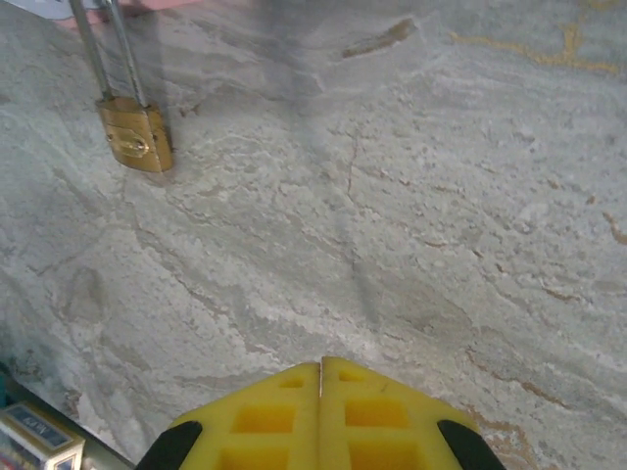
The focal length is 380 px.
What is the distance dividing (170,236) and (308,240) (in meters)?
0.07

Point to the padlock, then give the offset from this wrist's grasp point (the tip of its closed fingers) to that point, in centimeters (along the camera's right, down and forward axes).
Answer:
(135, 137), offset (-7.1, -7.4, 5.5)

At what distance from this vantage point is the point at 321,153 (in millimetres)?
131

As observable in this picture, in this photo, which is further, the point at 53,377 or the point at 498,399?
the point at 53,377

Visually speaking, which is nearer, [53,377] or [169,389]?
[169,389]

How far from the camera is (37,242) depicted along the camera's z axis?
0.21 m

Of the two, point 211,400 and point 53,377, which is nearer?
point 211,400

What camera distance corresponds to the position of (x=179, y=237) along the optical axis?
16.4 centimetres

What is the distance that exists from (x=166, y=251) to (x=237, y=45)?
3.55 inches

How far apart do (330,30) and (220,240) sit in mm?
87

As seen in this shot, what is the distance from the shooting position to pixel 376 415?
7.2 centimetres

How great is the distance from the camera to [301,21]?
0.435 feet

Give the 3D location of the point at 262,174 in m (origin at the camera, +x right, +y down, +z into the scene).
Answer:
(-0.020, -0.023, 0.143)

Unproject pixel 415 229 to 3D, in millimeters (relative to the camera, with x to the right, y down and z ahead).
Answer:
(31, -2, 118)

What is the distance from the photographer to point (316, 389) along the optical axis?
0.07m

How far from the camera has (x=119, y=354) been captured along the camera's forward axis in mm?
185

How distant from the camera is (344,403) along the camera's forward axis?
0.07m

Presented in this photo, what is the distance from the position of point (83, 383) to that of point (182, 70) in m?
0.17
